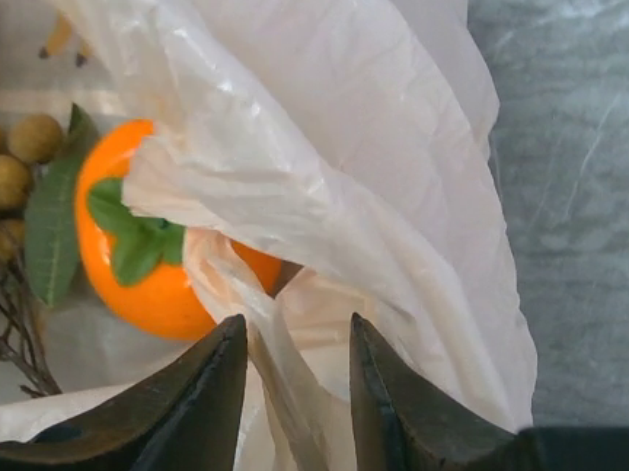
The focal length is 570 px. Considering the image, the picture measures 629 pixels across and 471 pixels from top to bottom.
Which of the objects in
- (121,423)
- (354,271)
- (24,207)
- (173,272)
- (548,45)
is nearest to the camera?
(121,423)

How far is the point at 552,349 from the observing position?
0.215 meters

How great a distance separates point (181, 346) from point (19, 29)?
18.2cm

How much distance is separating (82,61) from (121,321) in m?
0.128

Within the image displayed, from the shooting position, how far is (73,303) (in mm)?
277

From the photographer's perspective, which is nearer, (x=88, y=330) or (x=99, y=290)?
(x=99, y=290)

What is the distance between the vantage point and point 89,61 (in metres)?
0.279

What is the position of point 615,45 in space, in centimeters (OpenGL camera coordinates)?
(11.2, 7.0, -21.3)

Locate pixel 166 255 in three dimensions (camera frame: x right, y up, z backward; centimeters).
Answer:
(-5.1, -0.7, -19.8)

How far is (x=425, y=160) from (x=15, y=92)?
22.5 centimetres

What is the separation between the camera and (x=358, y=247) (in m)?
0.142

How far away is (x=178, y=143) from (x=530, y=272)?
5.57 inches

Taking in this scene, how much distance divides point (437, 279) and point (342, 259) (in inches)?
0.99

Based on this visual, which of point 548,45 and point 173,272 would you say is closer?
point 173,272

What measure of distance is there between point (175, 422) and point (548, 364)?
0.174 meters

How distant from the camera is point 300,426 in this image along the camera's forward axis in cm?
15.9

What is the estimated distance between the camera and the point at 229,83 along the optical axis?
0.454 feet

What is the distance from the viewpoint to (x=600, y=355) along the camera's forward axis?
0.690 ft

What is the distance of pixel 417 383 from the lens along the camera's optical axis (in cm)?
9.8

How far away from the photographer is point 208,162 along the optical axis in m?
0.149

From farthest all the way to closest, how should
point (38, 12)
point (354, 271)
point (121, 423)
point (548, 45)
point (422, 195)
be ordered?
point (38, 12)
point (548, 45)
point (422, 195)
point (354, 271)
point (121, 423)

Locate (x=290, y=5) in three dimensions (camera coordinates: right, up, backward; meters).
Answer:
(-0.007, 0.068, -0.172)

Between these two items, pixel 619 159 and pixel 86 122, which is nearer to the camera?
pixel 619 159
